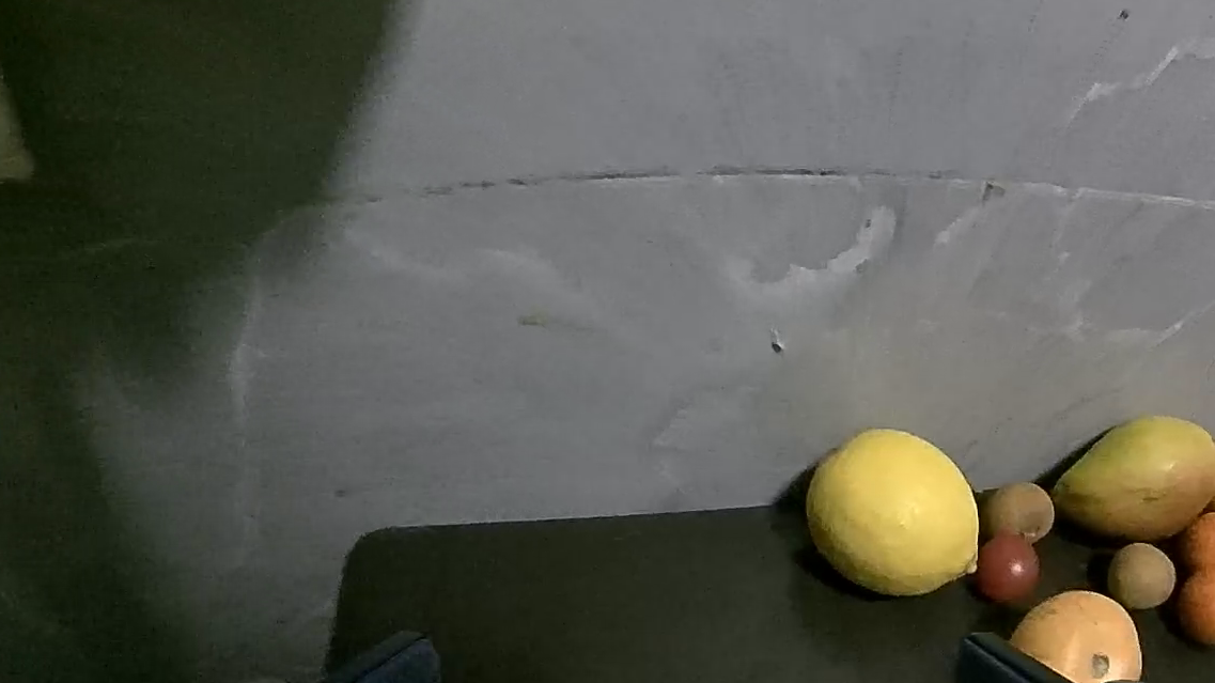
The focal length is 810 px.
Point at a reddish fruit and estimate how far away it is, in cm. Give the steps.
Pixel: (1005, 577)
Opposite edges: (999, 602), (1016, 535)
Apparent size = √((1016 − 999)² + (602 − 535)²) = 69 px
Physical size ≈ 2.5 cm
Distance from the camera = focal length × physical size / apparent size = 810 × 2.5 / 69 = 29.3 cm
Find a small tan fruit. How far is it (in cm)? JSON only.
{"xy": [1081, 635], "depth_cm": 23.7}
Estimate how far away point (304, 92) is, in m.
0.190
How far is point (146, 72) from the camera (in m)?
0.173
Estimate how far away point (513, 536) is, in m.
0.303
